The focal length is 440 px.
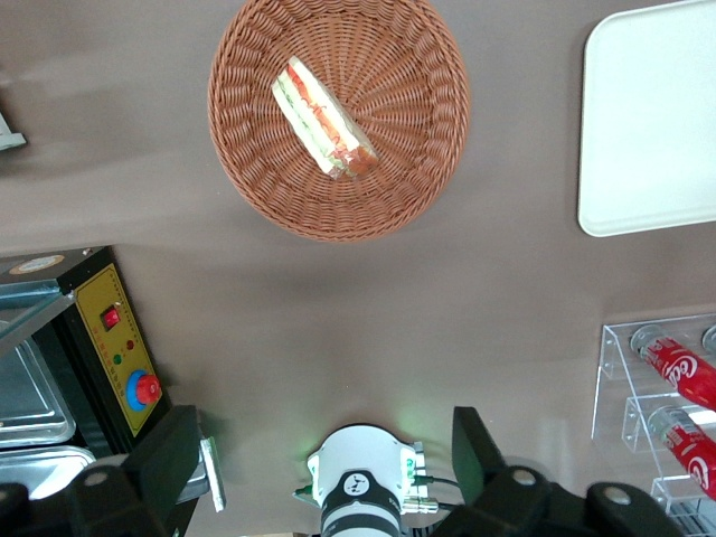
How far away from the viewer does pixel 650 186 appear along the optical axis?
566 millimetres

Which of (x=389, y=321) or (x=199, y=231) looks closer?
(x=199, y=231)

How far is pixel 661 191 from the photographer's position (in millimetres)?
569

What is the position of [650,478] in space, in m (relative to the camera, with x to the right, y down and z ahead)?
(0.523, 0.369, 0.780)

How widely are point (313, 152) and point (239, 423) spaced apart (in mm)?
507

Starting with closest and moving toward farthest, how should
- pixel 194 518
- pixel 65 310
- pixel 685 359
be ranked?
pixel 65 310
pixel 685 359
pixel 194 518

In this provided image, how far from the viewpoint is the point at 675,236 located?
1.950 ft

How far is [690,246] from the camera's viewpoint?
600mm

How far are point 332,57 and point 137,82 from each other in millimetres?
241

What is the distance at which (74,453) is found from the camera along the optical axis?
58.3 centimetres

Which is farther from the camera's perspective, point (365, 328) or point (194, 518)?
point (194, 518)

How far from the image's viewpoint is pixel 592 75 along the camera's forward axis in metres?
0.511

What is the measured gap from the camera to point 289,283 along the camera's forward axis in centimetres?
63.1

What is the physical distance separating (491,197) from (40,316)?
550 mm

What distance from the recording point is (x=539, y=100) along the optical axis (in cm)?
52.6

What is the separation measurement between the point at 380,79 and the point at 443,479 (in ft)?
2.173

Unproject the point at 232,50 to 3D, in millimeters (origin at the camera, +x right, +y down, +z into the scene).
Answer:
(-138, -240, 462)

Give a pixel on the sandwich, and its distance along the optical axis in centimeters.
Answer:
(322, 119), 44.5 centimeters
